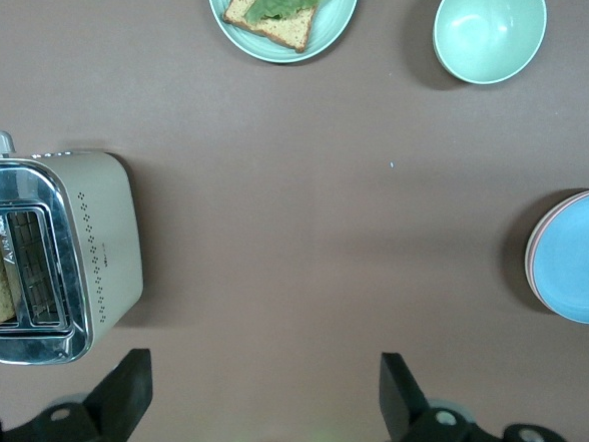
Say the depth of pixel column 523, row 40.
[A] 20.0 inches [B] 41.2 inches [C] 84.9 inches [D] 9.7 inches
A
Depth of the blue plate seen at column 580, row 258 from the viewer?
[A] 34.8 inches [B] 22.6 inches
B
Which object has the greater depth, pixel column 449, row 309 or pixel column 40, row 259?
[A] pixel column 449, row 309 [B] pixel column 40, row 259
A
closer to camera: pixel column 74, row 339 or pixel column 15, row 117?
[A] pixel column 74, row 339 [B] pixel column 15, row 117
A
What is the depth value of pixel column 179, row 85?
[A] 92.4 inches [B] 10.7 inches [C] 22.0 inches [D] 45.0 inches
C
So how far is pixel column 179, row 85 from the blue plate seen at column 580, row 258?
[A] 25.2 inches [B] 36.6 inches
A
Would you say pixel column 489, row 36 lies more than 9.4 inches from where the camera is?
[A] Yes [B] No
A
